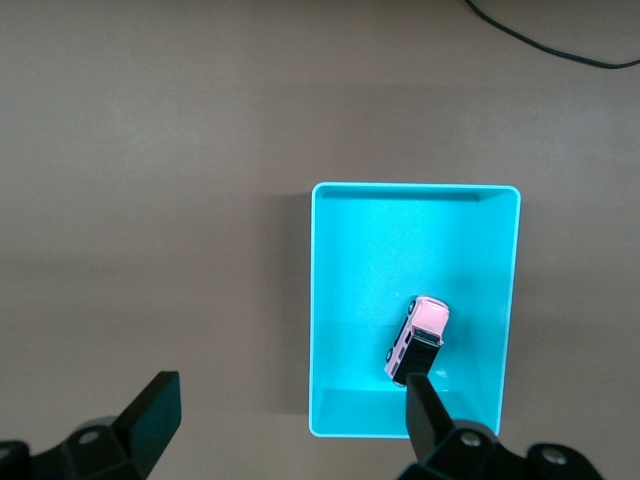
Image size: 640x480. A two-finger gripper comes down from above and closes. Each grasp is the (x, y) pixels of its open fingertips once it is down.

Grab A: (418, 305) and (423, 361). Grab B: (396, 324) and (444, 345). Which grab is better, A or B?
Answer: B

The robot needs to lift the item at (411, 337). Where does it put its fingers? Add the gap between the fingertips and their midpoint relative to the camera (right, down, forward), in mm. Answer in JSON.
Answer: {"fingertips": [[388, 330], [442, 356]], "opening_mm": 87, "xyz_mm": [133, 145, 549]}

